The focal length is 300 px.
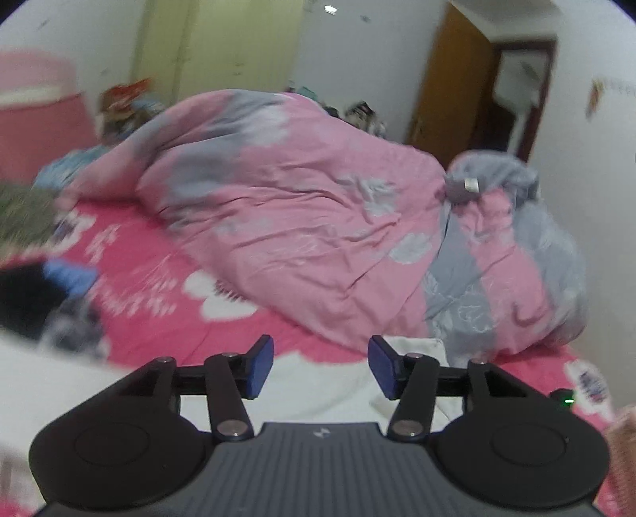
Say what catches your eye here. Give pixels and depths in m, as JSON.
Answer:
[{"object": "duvet", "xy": [310, 223], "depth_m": 0.597}, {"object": "white garment", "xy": [326, 382], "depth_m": 0.414}]

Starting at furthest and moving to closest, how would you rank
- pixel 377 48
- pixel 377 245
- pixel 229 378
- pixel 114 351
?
pixel 377 48 → pixel 377 245 → pixel 114 351 → pixel 229 378

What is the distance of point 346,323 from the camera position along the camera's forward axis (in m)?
0.500

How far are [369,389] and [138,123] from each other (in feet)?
5.490

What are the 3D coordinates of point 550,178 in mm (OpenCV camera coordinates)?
(1420, -577, 1347)

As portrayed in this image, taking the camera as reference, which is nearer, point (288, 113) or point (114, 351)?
point (114, 351)

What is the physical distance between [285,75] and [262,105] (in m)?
1.278

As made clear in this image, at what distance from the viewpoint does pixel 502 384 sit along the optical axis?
74 millimetres

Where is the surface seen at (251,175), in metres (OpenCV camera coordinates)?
(-0.150, -0.211, 0.616)

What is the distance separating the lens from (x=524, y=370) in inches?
20.96

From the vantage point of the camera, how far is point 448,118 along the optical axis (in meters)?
1.949

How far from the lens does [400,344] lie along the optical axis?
47.7cm

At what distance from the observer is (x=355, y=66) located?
183.8 cm

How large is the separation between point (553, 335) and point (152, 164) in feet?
3.521

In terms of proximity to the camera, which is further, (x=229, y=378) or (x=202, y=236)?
(x=202, y=236)

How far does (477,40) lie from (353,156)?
216.3 centimetres

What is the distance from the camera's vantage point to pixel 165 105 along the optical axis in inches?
55.44

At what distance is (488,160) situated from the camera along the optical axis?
63.2 centimetres
